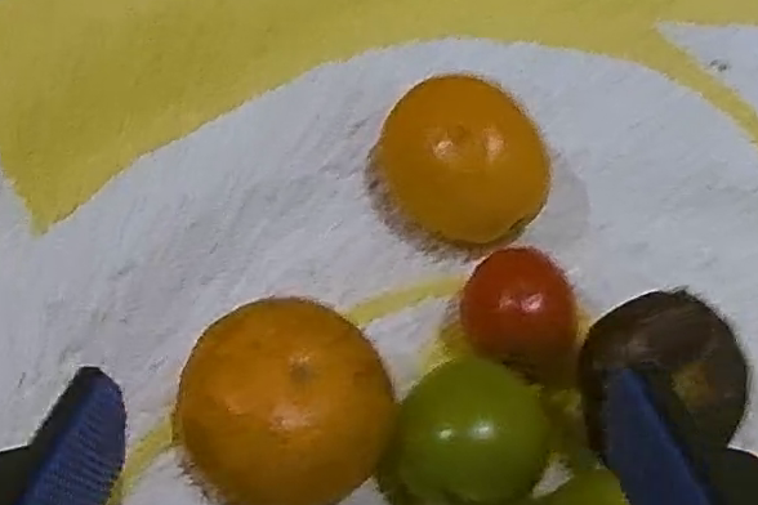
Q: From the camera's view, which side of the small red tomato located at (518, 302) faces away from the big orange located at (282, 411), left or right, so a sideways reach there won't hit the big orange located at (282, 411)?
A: right
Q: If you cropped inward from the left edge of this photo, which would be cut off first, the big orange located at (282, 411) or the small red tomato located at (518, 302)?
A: the big orange
